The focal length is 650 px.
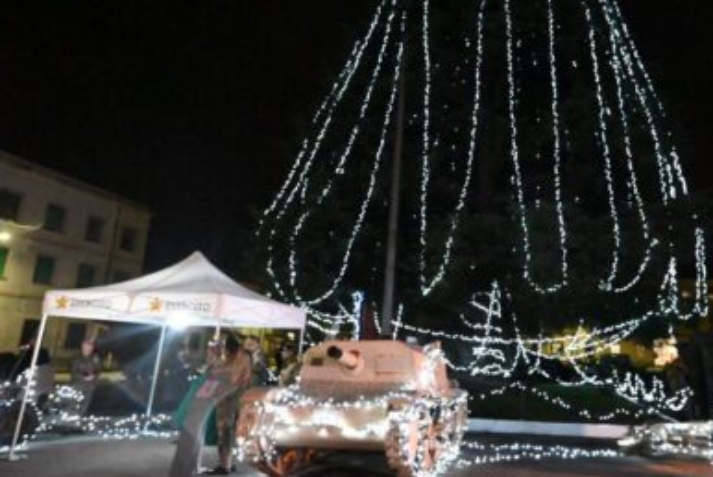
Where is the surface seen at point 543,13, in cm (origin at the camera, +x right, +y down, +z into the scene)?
(584, -697, 1916)

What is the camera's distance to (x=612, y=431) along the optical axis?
46.0ft

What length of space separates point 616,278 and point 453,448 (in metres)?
8.95

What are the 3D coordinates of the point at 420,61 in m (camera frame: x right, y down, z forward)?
(2.09, -5.64, 20.36)

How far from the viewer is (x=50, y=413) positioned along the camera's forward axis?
13223 mm

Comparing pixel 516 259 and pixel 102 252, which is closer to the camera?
pixel 516 259

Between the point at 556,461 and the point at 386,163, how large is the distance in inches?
450

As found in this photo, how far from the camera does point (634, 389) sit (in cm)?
1973

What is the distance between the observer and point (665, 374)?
51.2 feet

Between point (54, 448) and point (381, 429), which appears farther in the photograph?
point (54, 448)

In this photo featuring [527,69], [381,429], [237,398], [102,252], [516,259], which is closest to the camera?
[381,429]

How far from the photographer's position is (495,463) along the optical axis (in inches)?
421

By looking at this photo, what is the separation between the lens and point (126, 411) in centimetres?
1563

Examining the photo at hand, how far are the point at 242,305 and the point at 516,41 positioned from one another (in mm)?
12800

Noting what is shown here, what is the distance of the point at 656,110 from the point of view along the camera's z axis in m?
18.4

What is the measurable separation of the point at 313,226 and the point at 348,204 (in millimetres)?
1243

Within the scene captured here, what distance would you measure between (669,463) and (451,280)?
7.52m

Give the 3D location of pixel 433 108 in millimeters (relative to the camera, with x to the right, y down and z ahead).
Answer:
(2454, -4075, 19952)

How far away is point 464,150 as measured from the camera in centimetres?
2026

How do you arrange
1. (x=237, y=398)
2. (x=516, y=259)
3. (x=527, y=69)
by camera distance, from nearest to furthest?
1. (x=237, y=398)
2. (x=516, y=259)
3. (x=527, y=69)

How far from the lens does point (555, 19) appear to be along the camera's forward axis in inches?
760

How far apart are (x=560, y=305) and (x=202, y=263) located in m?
9.28

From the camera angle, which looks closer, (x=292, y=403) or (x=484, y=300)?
(x=292, y=403)
